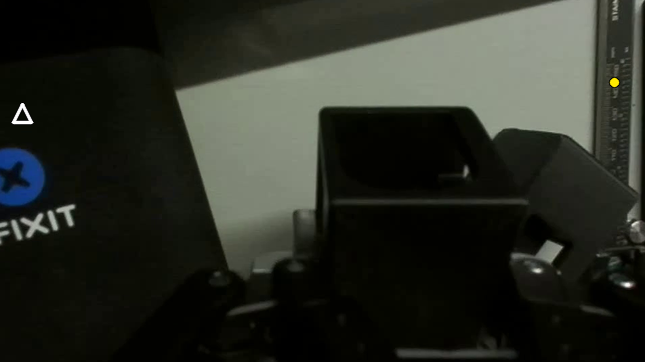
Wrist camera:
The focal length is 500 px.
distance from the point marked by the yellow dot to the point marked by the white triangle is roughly 25.6cm
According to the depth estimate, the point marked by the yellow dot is 24.6cm from the camera.
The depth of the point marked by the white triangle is 16.5cm.
